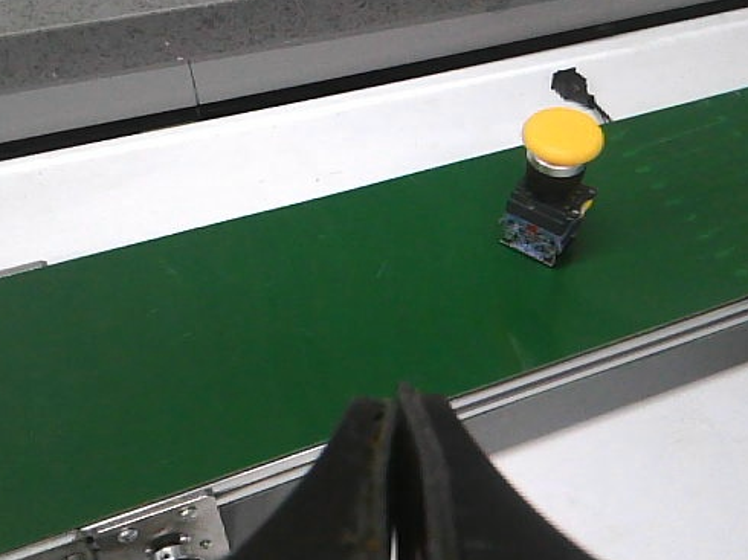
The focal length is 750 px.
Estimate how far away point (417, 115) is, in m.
0.589
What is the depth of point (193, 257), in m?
0.398
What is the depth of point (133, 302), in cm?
37.8
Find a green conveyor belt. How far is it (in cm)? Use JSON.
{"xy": [80, 391], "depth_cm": 34.4}
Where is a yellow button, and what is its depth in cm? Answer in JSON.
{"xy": [562, 136], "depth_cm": 34.6}
